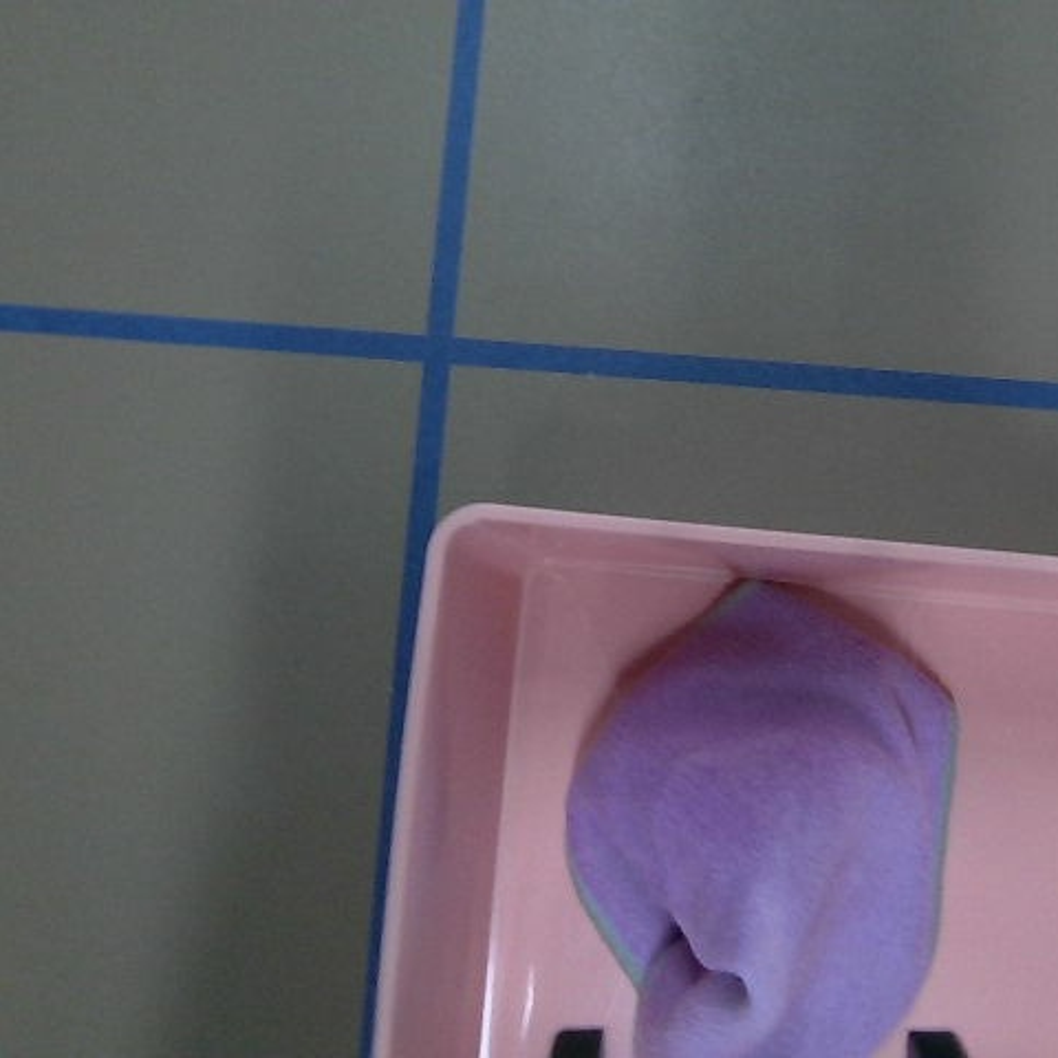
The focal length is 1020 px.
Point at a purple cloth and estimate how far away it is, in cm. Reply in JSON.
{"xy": [763, 783], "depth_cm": 30.0}
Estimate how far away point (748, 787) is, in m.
0.30
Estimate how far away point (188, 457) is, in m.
0.38
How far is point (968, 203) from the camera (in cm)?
38.3
